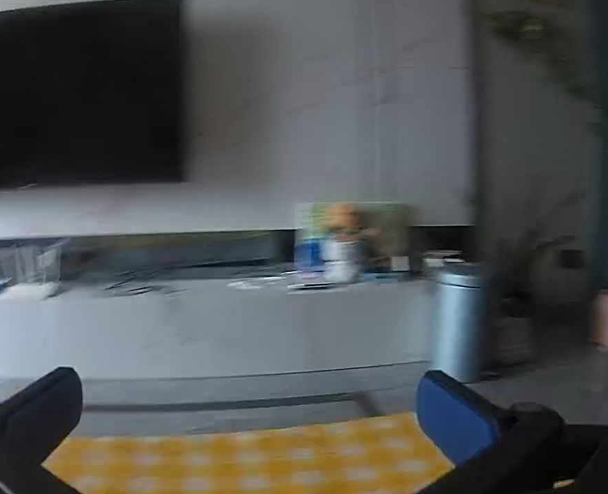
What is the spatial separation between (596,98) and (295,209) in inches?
63.82

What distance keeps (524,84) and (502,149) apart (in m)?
0.329

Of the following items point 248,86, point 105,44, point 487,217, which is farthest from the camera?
point 487,217

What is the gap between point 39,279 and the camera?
5.799 ft

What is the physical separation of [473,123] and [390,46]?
18.87 inches

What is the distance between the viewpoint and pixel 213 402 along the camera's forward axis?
157.8cm

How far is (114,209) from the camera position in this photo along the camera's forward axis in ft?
6.088

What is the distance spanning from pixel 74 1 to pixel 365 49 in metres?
1.155

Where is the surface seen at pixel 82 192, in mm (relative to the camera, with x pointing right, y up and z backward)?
(-824, 207, -1820)

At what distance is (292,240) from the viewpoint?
2032 millimetres

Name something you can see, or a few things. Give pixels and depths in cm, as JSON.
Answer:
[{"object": "yellow cloth", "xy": [252, 459], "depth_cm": 57.7}]

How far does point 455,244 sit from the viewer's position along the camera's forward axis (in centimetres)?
215.8

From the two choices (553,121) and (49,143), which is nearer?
(49,143)

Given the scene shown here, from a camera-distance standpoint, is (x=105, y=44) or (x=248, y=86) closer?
(x=105, y=44)

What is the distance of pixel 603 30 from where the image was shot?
2180 millimetres

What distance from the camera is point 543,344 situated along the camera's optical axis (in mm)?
2045

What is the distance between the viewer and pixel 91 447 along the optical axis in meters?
0.573

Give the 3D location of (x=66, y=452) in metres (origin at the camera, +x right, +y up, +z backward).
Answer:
(-0.286, -0.252, -0.553)
